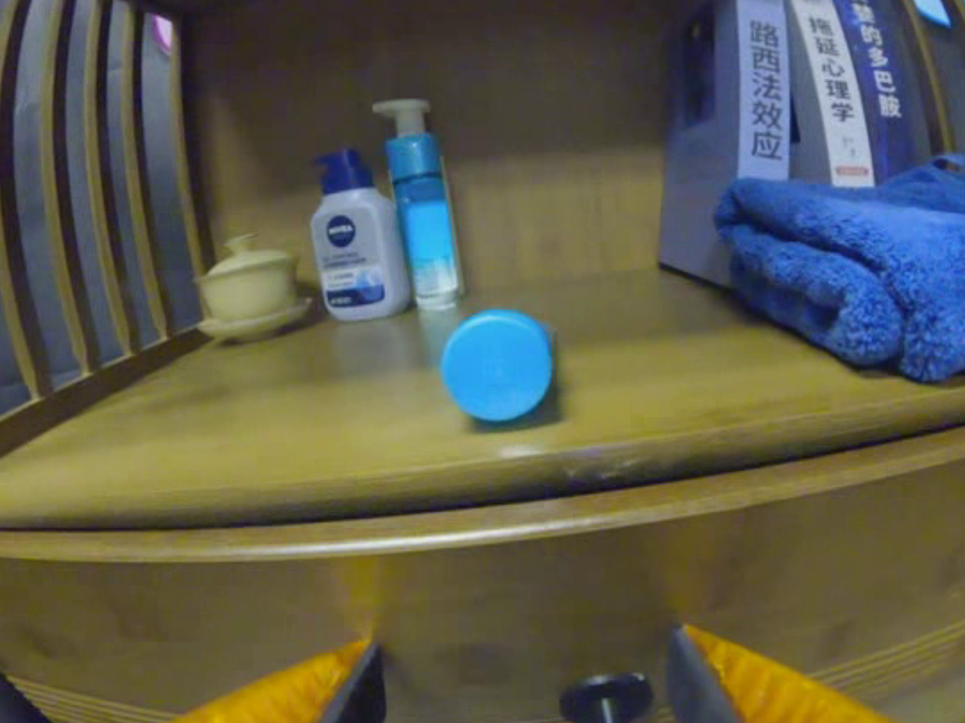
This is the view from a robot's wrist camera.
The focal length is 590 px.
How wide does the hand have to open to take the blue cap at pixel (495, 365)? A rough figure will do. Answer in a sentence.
In reality, the blue cap at pixel (495, 365) is 3 cm wide.

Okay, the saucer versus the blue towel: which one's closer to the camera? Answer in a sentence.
In the comparison between the saucer and the blue towel, the closer to the camera is the blue towel.

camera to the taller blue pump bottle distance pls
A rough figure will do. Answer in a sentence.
The camera is separated from the taller blue pump bottle by 38 cm.

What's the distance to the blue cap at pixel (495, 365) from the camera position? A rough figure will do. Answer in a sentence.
Seen from the camera, the blue cap at pixel (495, 365) lies at a depth of 16 cm.

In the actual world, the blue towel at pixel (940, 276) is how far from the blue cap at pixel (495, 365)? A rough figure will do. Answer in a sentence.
The distance of the blue towel at pixel (940, 276) from the blue cap at pixel (495, 365) is about 14 cm.

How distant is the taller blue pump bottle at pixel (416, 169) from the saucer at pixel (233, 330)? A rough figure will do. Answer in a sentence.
Measured in 3D, the distance from the saucer at pixel (233, 330) to the taller blue pump bottle at pixel (416, 169) is 19 cm.

